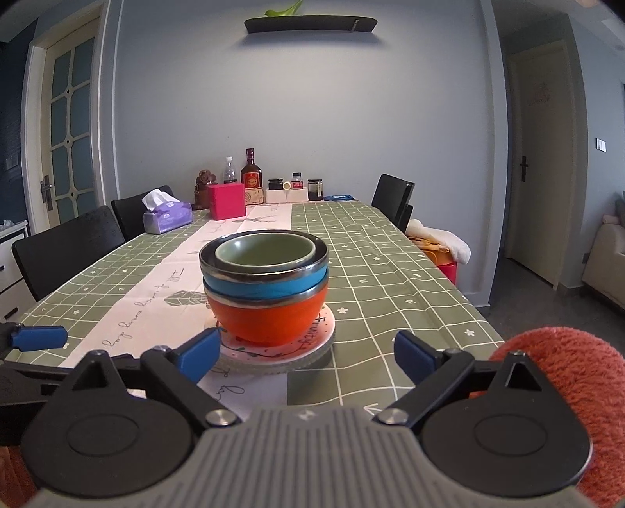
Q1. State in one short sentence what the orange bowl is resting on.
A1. The orange bowl is resting on a round, patterned board or mat on the table.

Q2. I need to know: is the surface at <314, 295> over 17 cm from the camera? Return a boolean.
A2. True

Q3. Out of the surface at <547, 290> and the surface at <537, 261>, which one is the farther away?
A3. The surface at <537, 261>.

Q4. Could you estimate how much farther the surface at <147, 230> is from the camera than the surface at <125, 265>?
A4. ~28.7 cm.

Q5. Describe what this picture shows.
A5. A gripper faces a dining table with a green grid-patterned cover, a stack of bowls in the middle, and bottles, jars and a tissue pack further back, with dark chairs and doors around the room.

Q6. Is the table at pixel <391, 273> or the surface at <348, 295> the nearer one?
A6. The surface at <348, 295>.

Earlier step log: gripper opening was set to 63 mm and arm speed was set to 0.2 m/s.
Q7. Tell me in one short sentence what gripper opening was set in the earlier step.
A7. The gripper opening was set to 63 mm.

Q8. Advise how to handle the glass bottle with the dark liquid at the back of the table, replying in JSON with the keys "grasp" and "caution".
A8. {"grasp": "Close the gripper around the body of the bottle and keep it upright while lifting.", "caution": "Use moderate force, since glass can break, and avoid knocking the items beside it."}

